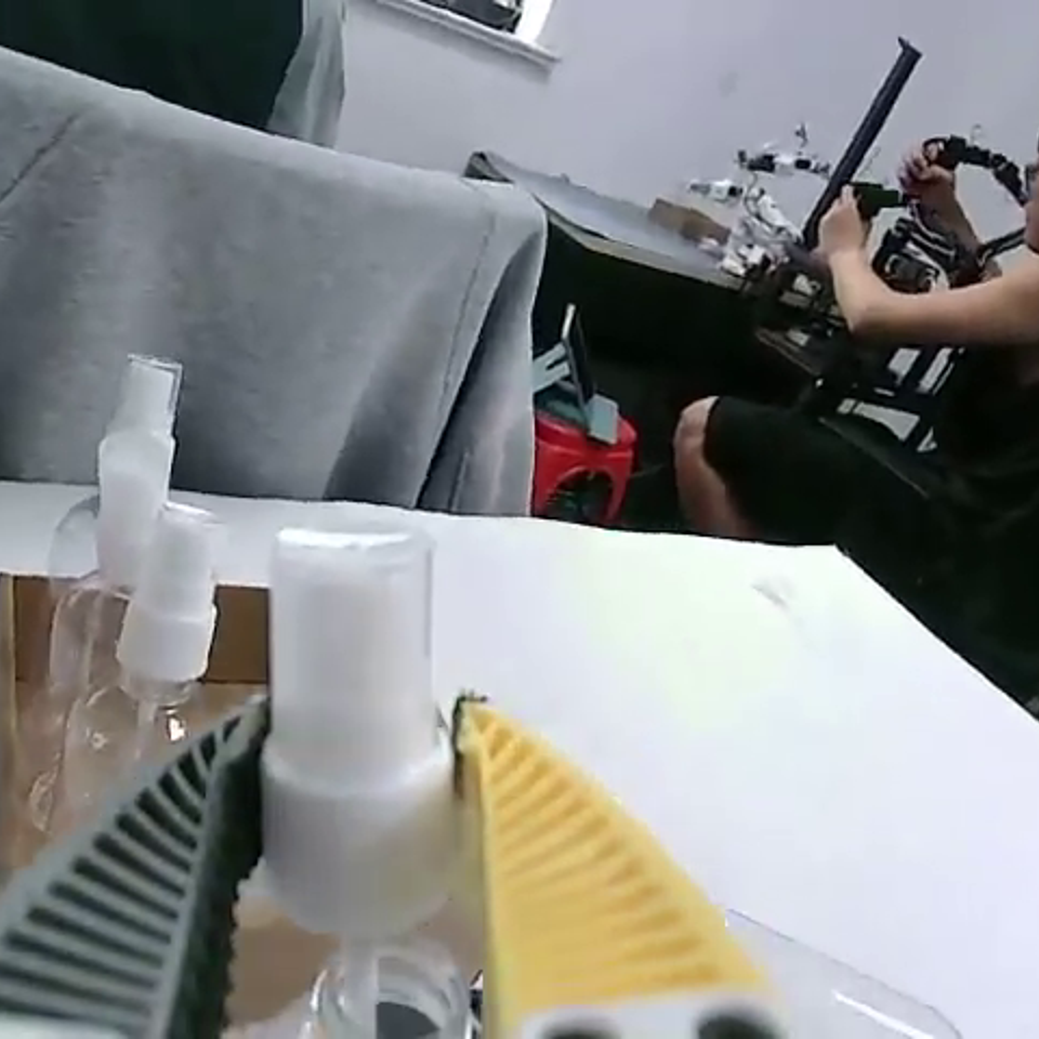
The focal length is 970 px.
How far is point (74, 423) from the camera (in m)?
0.506
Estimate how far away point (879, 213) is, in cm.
178.2
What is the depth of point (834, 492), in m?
1.581
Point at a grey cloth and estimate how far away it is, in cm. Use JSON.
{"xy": [122, 241], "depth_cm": 46.3}
